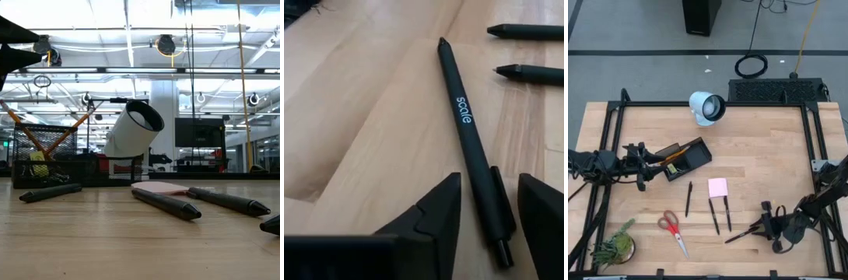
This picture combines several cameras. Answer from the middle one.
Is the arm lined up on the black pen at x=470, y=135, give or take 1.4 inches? yes
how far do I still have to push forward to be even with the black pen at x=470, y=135 Roughly 2.3 centimetres ahead of the tips.
